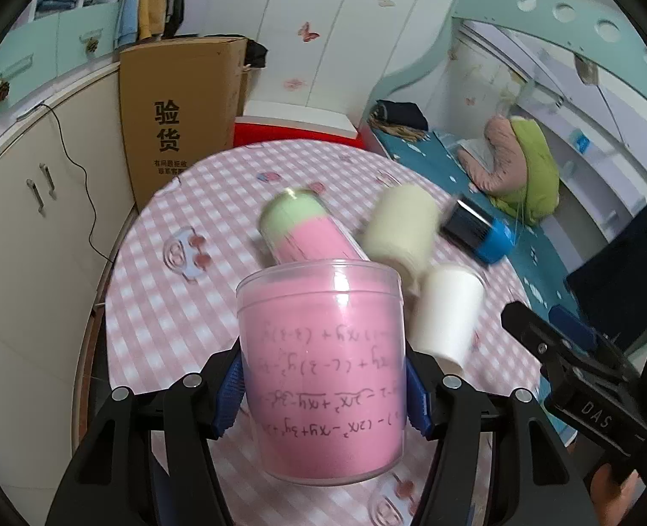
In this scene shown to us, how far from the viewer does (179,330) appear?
0.603 feet

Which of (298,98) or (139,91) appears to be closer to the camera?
(139,91)

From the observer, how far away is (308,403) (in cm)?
7.2

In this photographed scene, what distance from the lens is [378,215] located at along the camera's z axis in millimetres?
251

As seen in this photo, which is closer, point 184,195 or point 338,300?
point 338,300

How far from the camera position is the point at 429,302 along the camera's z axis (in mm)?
212

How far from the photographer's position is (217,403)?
68 millimetres

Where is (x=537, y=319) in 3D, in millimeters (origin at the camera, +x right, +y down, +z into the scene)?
(113, 30, 101)

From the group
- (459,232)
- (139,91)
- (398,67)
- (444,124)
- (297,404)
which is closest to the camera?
(297,404)

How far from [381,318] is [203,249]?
0.690 feet

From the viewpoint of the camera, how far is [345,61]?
121.2cm

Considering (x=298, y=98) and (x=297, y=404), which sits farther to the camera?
(x=298, y=98)

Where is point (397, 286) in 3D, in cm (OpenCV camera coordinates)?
(2.7, 0.9, 9.4)

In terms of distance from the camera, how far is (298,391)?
0.074 metres

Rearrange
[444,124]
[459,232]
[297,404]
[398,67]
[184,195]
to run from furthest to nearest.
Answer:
[444,124] > [398,67] > [459,232] > [184,195] > [297,404]

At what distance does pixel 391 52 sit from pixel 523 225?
4.273 ft

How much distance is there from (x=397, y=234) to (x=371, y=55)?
157.0 cm

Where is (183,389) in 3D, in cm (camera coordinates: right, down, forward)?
(-4.4, 4.0, 6.7)

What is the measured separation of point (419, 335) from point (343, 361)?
5.72 inches

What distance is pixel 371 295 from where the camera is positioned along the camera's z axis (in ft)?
0.277

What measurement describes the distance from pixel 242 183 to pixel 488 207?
1.337 meters

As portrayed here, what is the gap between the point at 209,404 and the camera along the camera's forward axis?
0.218ft

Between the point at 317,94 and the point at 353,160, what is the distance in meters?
1.292
